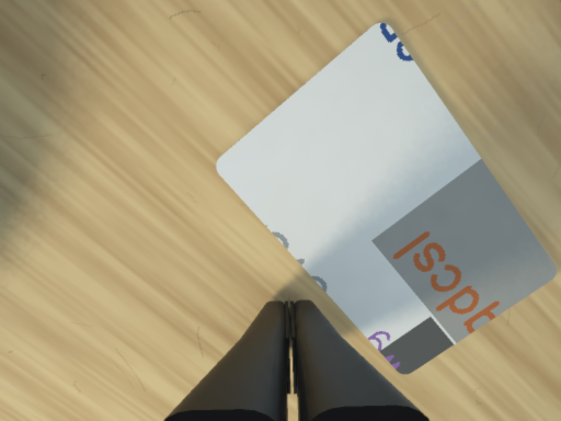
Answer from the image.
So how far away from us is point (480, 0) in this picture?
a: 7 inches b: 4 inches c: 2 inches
b
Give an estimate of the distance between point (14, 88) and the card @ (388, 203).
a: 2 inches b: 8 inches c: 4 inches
c
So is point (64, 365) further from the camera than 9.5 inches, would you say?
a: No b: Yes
a
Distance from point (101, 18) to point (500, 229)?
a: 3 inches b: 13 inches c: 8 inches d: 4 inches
d
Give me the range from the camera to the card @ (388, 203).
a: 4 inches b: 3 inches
a
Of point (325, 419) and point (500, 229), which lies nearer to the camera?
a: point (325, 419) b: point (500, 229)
a
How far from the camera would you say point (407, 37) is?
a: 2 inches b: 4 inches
b
